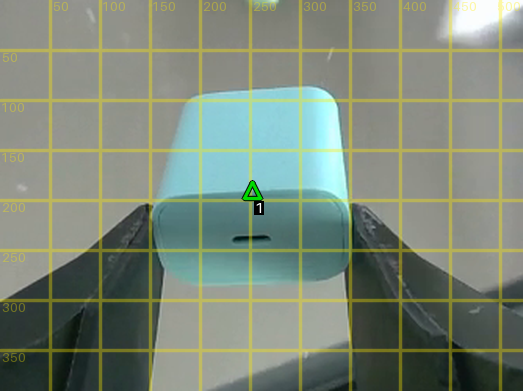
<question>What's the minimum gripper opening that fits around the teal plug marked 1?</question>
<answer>4.0 centimetres</answer>
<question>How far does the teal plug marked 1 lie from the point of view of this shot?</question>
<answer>12.5 centimetres</answer>
